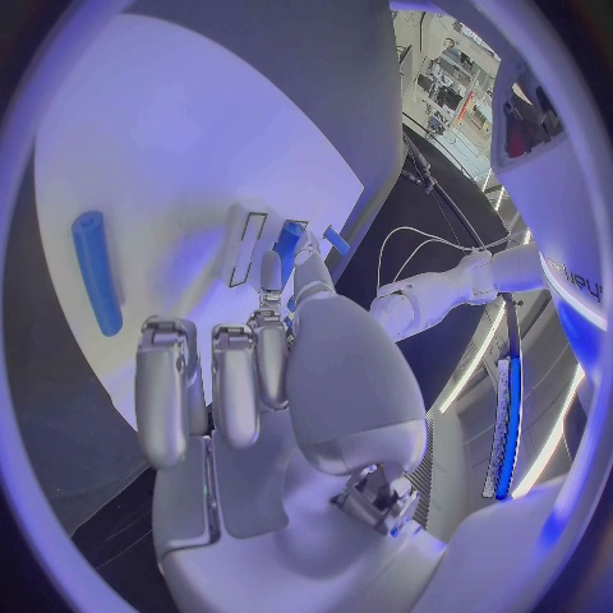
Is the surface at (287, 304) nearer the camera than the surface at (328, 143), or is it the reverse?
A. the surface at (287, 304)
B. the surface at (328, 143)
B. the surface at (328, 143)
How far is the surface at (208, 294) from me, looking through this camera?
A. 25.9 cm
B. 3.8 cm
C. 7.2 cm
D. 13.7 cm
D. 13.7 cm
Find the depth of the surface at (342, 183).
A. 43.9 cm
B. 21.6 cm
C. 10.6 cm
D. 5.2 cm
B. 21.6 cm
